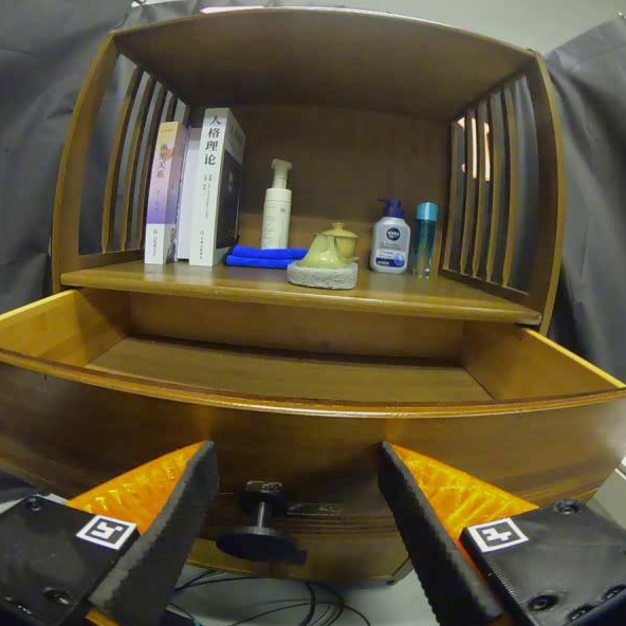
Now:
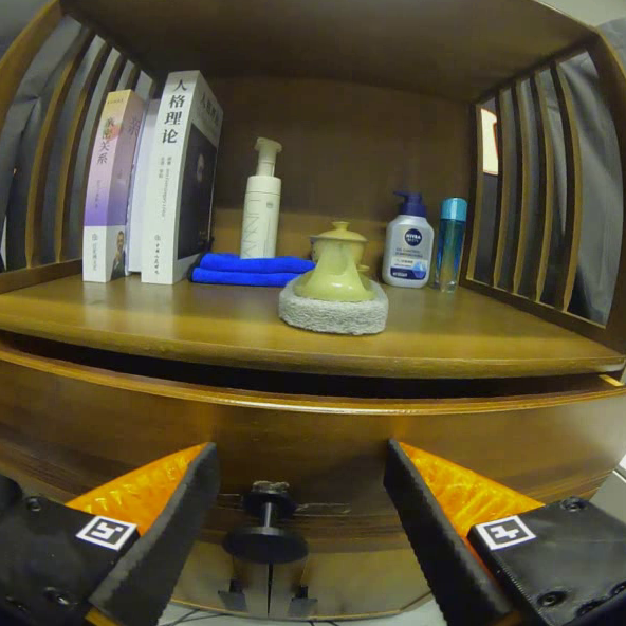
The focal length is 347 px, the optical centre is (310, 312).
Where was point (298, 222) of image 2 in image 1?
[306, 224]
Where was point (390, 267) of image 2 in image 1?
[376, 257]
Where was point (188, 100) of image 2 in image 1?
[222, 132]
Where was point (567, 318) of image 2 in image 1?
[506, 290]
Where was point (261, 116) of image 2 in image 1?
[276, 139]
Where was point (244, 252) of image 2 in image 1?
[264, 245]
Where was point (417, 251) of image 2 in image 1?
[396, 244]
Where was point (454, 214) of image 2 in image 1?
[427, 215]
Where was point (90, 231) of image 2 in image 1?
[151, 227]
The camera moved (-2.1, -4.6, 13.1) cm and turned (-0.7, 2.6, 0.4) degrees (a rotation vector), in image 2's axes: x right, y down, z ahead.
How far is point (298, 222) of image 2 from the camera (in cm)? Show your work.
Same point in image 1: (306, 224)
Lens distortion: too large to triangulate
Estimated depth ≈ 49.1 cm
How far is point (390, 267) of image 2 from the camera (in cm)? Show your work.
Same point in image 1: (376, 257)
Lens distortion: too large to triangulate
Estimated depth ≈ 42.6 cm
